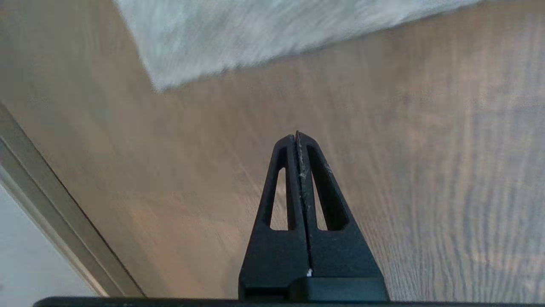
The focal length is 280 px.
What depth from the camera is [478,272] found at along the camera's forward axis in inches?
9.56

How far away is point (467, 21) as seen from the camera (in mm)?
159

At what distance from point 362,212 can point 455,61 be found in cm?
15.4

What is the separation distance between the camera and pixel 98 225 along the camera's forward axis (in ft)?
2.02

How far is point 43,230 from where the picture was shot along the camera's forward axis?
1.750 ft

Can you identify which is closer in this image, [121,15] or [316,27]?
[316,27]

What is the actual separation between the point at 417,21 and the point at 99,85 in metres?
0.37

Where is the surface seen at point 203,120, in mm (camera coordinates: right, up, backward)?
(-76, 40, -302)

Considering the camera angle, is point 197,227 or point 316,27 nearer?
point 316,27

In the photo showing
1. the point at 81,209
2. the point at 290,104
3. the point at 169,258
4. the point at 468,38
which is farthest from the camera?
the point at 81,209

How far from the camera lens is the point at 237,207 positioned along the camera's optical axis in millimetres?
357

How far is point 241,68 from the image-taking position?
0.24 m

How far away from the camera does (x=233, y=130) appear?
0.29 metres

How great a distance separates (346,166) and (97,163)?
0.43 metres

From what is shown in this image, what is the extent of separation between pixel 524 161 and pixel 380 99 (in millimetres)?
103

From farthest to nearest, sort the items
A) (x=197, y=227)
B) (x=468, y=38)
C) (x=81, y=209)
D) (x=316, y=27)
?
(x=81, y=209), (x=197, y=227), (x=316, y=27), (x=468, y=38)

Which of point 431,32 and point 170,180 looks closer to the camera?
point 431,32

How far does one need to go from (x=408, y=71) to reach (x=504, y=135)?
76mm

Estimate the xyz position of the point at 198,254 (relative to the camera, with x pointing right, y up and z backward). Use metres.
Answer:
(-0.129, -0.170, -0.474)

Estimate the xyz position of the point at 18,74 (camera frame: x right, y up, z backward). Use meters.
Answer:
(-0.402, 0.131, -0.432)

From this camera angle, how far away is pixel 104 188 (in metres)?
0.51

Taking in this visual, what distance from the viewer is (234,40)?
0.23m

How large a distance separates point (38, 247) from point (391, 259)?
63.0 centimetres
